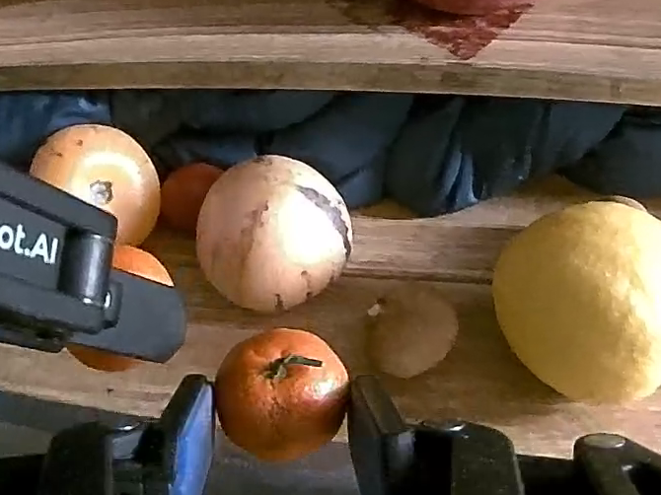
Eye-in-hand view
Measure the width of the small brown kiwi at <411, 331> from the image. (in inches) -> 1.0 in or so.
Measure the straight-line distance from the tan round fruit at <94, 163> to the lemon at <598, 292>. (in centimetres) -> Estimated: 15.9 cm.
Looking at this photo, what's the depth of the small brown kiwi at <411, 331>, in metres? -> Approximately 0.206 m.
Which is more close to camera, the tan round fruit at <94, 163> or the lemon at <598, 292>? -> the lemon
